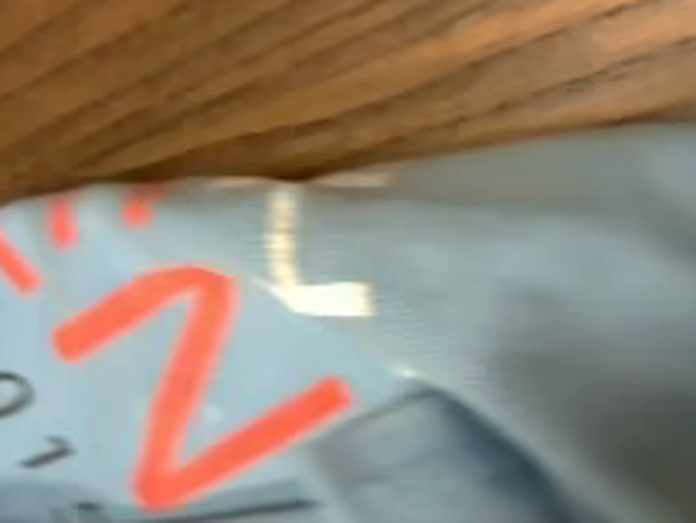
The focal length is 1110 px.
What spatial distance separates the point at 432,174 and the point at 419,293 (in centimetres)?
2.2

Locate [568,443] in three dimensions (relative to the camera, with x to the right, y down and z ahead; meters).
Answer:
(0.039, 0.032, 0.193)

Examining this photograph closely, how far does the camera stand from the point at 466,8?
0.636 ft

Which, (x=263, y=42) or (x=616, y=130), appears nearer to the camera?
(x=616, y=130)

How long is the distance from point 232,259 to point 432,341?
4.2cm

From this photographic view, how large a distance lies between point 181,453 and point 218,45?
83mm

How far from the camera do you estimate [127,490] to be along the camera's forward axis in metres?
0.25

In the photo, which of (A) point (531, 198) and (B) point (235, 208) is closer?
(A) point (531, 198)

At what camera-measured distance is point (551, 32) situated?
18.8 centimetres

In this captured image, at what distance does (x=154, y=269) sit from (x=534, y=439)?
82mm

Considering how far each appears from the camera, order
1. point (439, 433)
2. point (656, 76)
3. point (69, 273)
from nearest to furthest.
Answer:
point (656, 76)
point (439, 433)
point (69, 273)

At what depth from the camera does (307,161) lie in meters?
0.21

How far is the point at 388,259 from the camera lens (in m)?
0.20

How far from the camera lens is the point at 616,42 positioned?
184 mm

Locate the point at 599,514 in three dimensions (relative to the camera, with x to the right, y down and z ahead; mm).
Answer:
(45, 46, 194)

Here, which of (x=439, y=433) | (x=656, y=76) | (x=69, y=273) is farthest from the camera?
(x=69, y=273)

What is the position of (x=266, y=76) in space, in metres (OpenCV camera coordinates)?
(-0.013, -0.033, 0.214)

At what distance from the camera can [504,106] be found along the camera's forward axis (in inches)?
7.68

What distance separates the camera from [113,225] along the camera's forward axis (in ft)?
0.75

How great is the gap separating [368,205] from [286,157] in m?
0.02

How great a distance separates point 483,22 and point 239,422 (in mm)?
94

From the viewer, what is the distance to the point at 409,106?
20.3 centimetres
